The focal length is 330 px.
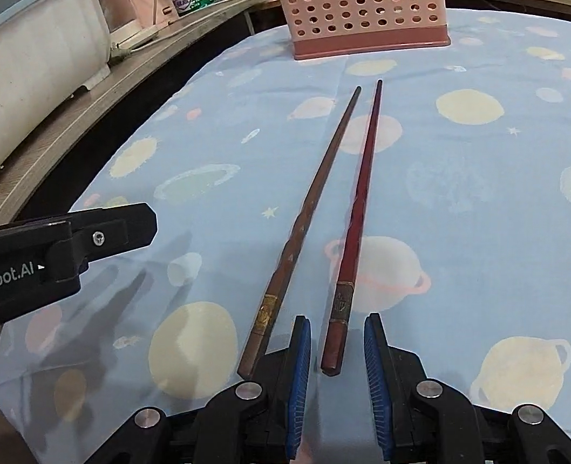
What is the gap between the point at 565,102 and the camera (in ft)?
0.593

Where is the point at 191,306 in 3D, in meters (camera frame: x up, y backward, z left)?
(-0.038, -0.168, 0.050)

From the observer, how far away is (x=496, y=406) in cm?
9.0

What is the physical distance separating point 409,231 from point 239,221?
0.098m

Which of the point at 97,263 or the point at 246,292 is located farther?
the point at 97,263

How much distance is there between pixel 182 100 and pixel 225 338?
33.9 cm

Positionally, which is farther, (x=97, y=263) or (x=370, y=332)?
(x=97, y=263)

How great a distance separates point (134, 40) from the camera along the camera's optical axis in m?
0.515

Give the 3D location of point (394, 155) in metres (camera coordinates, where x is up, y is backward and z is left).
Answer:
(0.048, -0.194, -0.066)

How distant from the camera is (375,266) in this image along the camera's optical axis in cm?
14.8

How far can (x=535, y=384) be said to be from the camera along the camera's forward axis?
3.47 inches

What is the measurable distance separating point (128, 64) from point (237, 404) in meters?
0.514

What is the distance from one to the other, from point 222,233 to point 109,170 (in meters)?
0.217

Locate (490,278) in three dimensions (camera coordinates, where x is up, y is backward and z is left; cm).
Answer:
(-2.0, -12.4, -8.8)

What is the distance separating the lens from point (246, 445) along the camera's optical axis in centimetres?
6.5

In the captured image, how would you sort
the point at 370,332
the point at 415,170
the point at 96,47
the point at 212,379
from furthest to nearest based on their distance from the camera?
1. the point at 96,47
2. the point at 415,170
3. the point at 212,379
4. the point at 370,332

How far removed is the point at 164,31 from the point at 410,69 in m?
0.572

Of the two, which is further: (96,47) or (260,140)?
(96,47)

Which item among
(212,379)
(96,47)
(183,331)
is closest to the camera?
(212,379)

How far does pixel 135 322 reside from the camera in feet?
0.571

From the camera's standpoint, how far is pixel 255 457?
2.57 inches

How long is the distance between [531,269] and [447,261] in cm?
4.0

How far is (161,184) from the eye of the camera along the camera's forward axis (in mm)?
260
